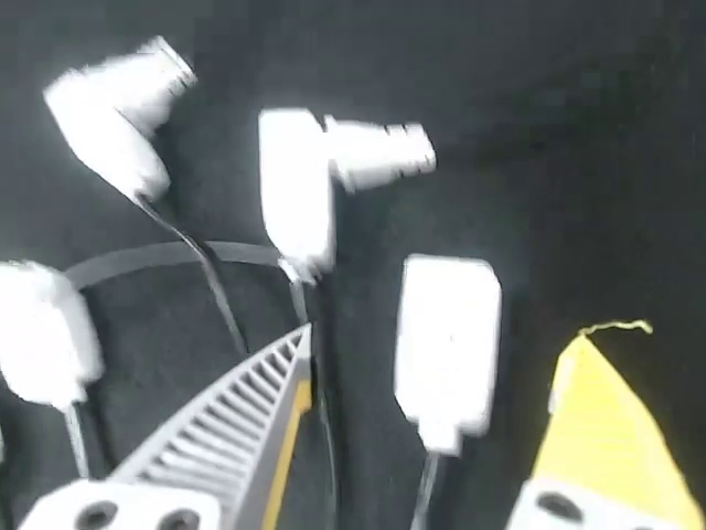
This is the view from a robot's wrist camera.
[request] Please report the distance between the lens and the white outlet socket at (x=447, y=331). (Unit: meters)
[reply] 0.167 meters.
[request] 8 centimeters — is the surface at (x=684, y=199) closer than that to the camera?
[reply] No.
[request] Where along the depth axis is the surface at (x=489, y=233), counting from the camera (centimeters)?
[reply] 19.3 centimeters.
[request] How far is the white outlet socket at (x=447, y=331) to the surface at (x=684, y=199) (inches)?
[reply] 3.9 inches.
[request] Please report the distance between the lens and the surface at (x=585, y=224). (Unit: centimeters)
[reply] 18.6 centimeters.
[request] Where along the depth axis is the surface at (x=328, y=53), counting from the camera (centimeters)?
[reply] 24.1 centimeters.
